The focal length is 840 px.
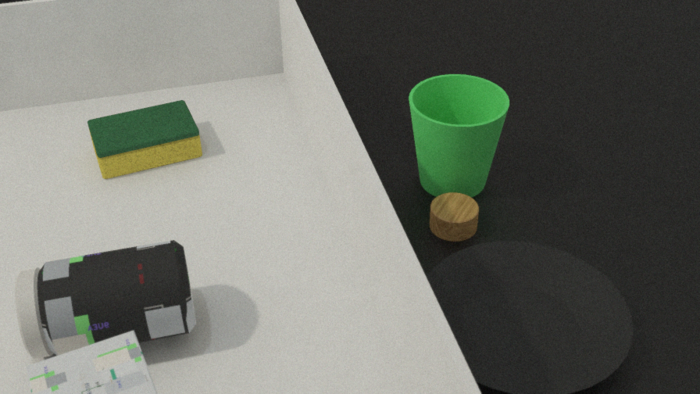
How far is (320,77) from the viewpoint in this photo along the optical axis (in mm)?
725

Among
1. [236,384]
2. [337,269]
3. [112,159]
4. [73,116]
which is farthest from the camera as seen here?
[73,116]

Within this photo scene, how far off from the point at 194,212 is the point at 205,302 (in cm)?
11.7

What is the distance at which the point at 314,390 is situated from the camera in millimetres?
596

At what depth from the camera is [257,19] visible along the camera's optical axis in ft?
2.97

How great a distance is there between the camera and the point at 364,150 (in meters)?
0.62

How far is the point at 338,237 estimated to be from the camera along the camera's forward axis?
726 millimetres

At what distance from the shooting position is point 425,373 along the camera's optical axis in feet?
1.75

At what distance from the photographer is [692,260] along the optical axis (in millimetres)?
701

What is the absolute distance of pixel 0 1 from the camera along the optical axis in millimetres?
2185

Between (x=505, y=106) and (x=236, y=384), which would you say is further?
(x=505, y=106)

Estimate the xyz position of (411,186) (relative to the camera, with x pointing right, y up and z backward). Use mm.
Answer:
(58, 10, -787)

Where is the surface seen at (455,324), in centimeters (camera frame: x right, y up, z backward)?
(8.1, -9.7, -64.0)

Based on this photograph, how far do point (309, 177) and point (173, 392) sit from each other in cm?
26.8

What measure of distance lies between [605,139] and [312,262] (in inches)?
13.45

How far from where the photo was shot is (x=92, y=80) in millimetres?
899

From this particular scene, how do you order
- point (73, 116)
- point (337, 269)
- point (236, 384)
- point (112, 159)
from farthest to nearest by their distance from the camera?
point (73, 116) > point (112, 159) > point (337, 269) > point (236, 384)

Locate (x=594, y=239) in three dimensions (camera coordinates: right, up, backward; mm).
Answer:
(211, -37, -724)

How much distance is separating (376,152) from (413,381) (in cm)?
31.3

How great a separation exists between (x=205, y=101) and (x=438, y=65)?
27.1 centimetres

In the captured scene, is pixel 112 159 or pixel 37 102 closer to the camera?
pixel 112 159

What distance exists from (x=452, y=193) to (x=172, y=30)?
1.181ft
